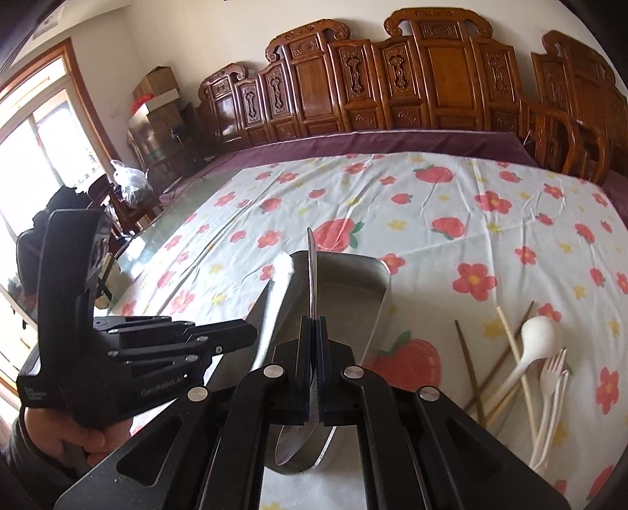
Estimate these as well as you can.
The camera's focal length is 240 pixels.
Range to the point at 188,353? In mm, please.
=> approximately 125 mm
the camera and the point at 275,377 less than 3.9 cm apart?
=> no
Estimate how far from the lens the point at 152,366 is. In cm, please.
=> approximately 9.9 cm
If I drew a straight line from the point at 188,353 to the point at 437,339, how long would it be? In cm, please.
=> approximately 21.6 cm
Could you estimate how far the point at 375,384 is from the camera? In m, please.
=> approximately 0.072 m
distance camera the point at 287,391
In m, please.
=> approximately 0.075 m
